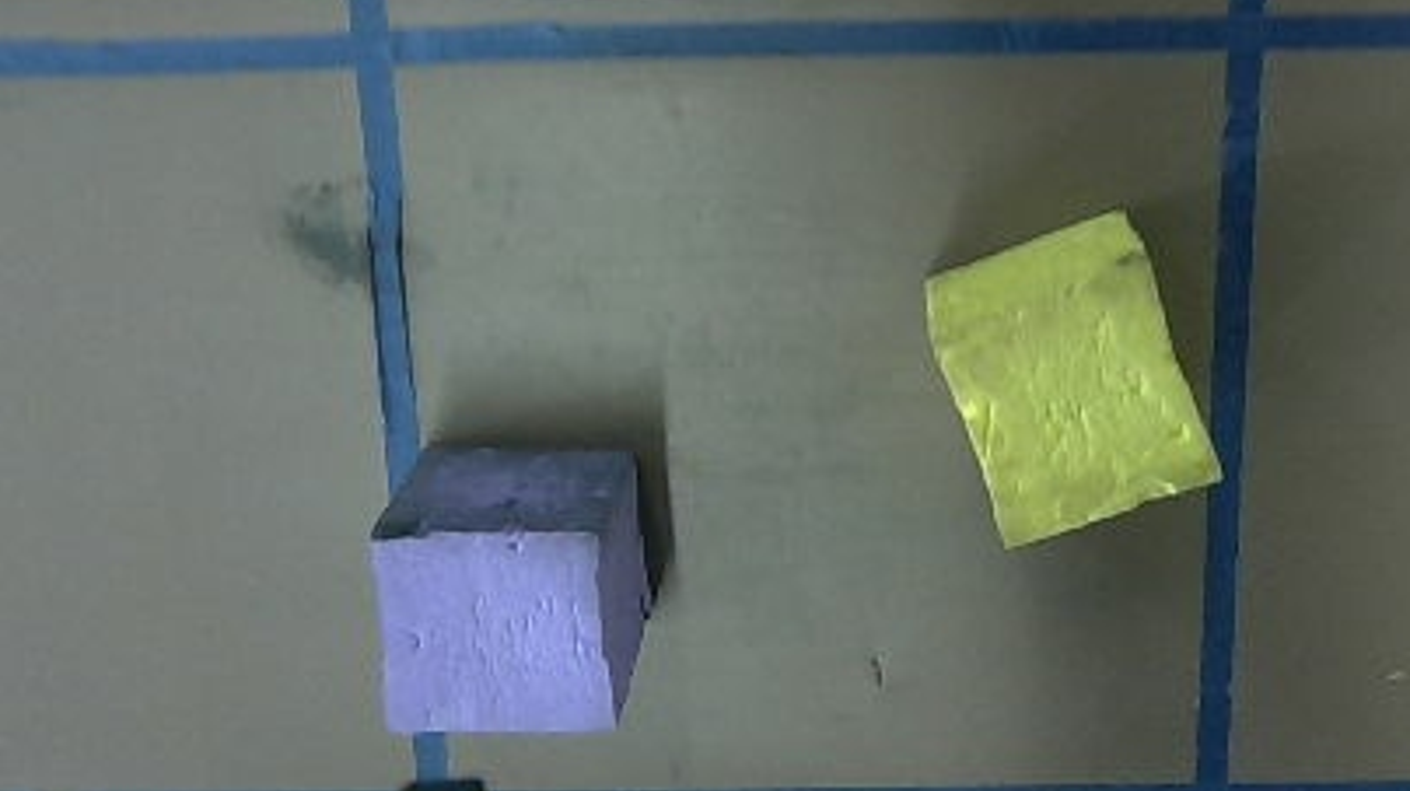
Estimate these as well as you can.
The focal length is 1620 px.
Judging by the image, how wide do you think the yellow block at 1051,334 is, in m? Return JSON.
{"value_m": 0.05}
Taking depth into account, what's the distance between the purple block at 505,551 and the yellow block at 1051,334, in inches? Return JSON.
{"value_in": 6}
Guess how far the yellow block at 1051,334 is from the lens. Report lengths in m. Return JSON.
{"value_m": 0.40}
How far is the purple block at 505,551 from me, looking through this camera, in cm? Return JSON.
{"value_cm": 42}
